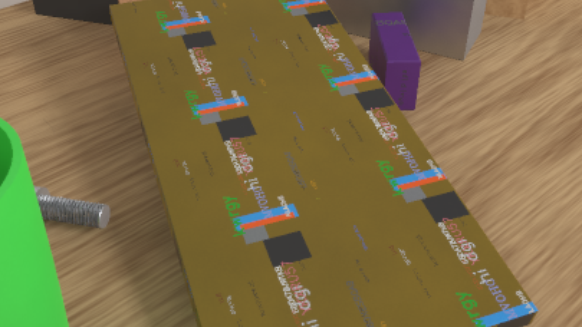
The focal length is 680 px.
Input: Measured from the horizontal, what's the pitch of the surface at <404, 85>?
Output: 90°
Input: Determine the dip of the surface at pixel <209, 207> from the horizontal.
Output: 8°
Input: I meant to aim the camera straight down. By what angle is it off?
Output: 50°
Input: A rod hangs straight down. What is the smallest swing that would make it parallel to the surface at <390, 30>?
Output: 90°
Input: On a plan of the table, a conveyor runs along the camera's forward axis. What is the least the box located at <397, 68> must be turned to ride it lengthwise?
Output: 3°
